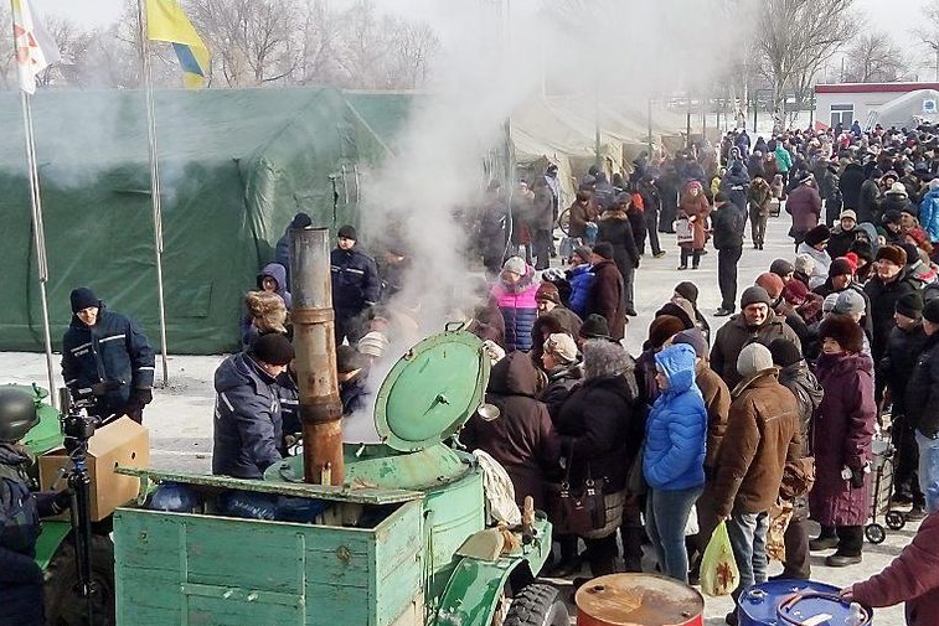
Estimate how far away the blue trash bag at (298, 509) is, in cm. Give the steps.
Endpoints: (276, 503), (327, 508)
Actual size ≈ 19.0 cm
Apparent size = √((327 - 276)² + (508 - 503)²) = 51 px
Focal length ≈ 1160 px
Depth = focal length × actual size / apparent size = 1160 × 19.0 / 51 = 432.2 cm
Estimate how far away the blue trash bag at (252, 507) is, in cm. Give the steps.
Endpoints: (222, 502), (276, 508)
Actual size ≈ 20.4 cm
Apparent size = √((276 - 222)² + (508 - 502)²) = 54 px
Depth = focal length × actual size / apparent size = 1160 × 20.4 / 54 = 438.2 cm
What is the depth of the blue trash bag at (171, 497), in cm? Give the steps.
Endpoints: (143, 502), (199, 506)
Actual size ≈ 20.3 cm
Apparent size = √((199 - 143)² + (506 - 502)²) = 56 px
Depth = focal length × actual size / apparent size = 1160 × 20.3 / 56 = 420.5 cm
